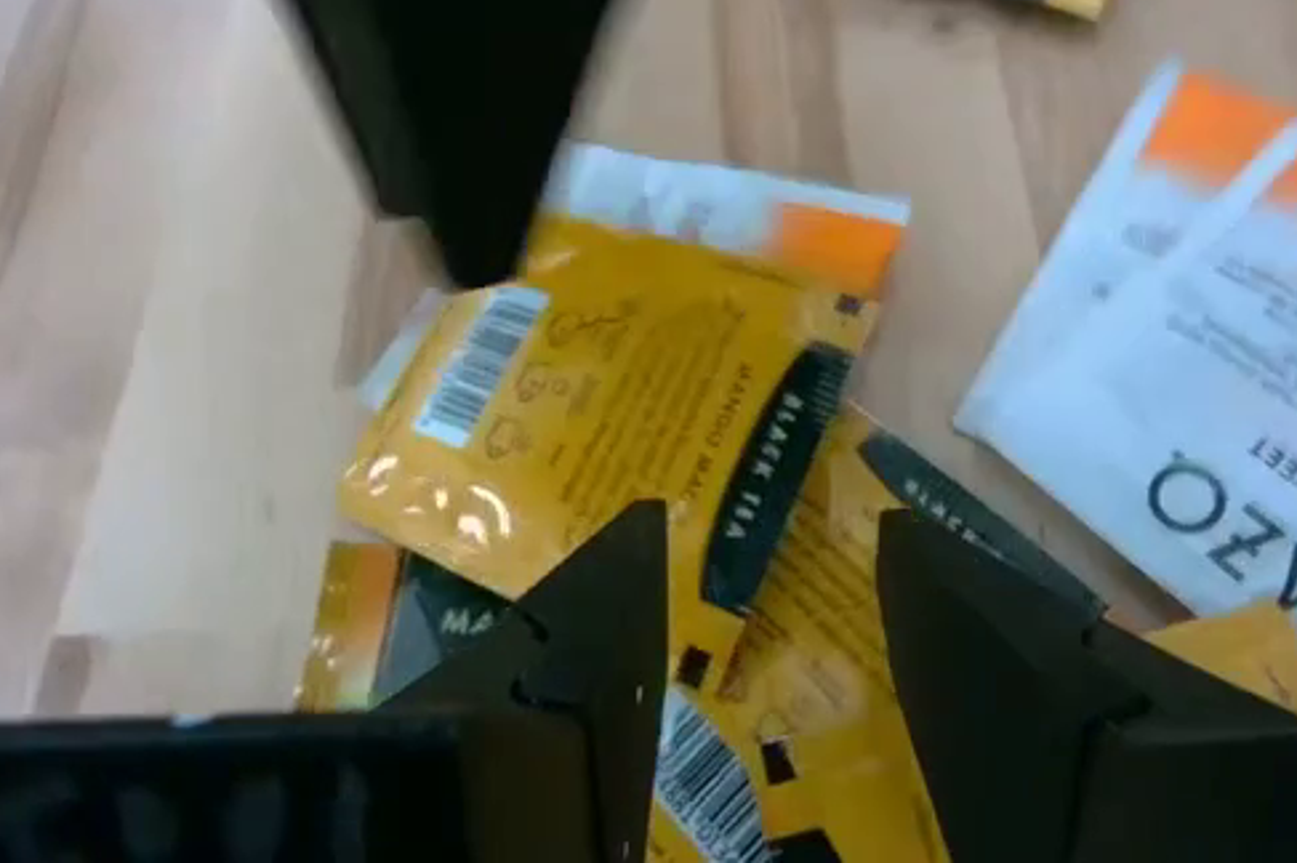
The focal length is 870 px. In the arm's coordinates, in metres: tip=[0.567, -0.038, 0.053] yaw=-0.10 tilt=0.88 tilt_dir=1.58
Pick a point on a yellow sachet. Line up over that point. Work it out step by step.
Yellow sachet: pixel (619, 382)
Spot straight below the gripper: (793, 590)
Gap right in the picture ~ -0.025 m
Gap up in the picture ~ 0.033 m
Picture right, in the arm's axes = (cos(yaw), sin(yaw)) = (cos(-0.10), sin(-0.10)) = (0.995, -0.100)
Picture up, in the arm's axes = (-sin(yaw), cos(yaw)) = (0.100, 0.995)
Move = gap right * picture right + gap up * picture up = -0.025 * (0.995, -0.100) + 0.033 * (0.100, 0.995) = (-0.022, 0.035) m
Target = tip + move = (0.567, -0.038) + (-0.022, 0.035) = (0.545, -0.003) m
Distance to move = sqrt((-0.022)**2 + 0.035**2) = 0.041 m
Already lined up (within 0.02 m)? 0.041 >= 0.02, so no
